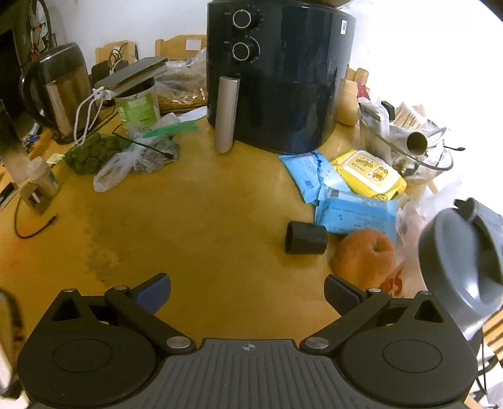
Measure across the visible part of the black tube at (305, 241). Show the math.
Real span ~ 4.0 cm
Opposite edges: (304, 254), (308, 222)
Span in the image = sqrt((308 - 304)**2 + (254 - 222)**2) = 32 px
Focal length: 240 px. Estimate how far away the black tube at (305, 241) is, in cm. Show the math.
Distance from the camera = focal length * real span / span in the image = 240 * 4.0 / 32 = 30.0 cm
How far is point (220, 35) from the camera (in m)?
0.293
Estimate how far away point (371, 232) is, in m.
0.250
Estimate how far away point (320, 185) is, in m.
0.353
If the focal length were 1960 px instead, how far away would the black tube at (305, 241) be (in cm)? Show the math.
Distance from the camera = focal length * real span / span in the image = 1960 * 4.0 / 32 = 245.0 cm
